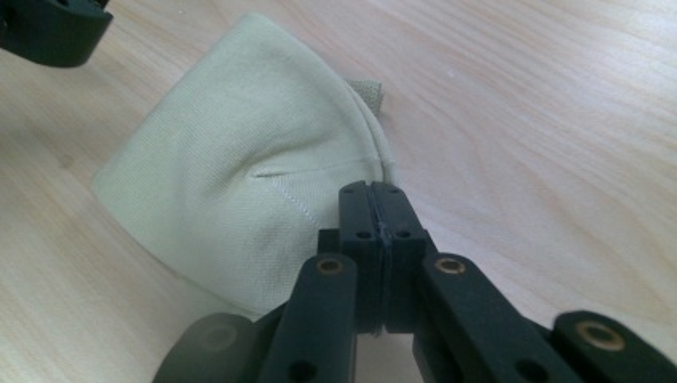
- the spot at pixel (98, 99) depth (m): 0.148
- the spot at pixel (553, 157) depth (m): 0.132
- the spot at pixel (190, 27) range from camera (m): 0.160
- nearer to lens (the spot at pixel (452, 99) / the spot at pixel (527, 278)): spot at pixel (527, 278)
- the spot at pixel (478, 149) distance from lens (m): 0.134
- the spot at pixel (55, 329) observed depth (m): 0.116
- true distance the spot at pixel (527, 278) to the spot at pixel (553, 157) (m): 0.049
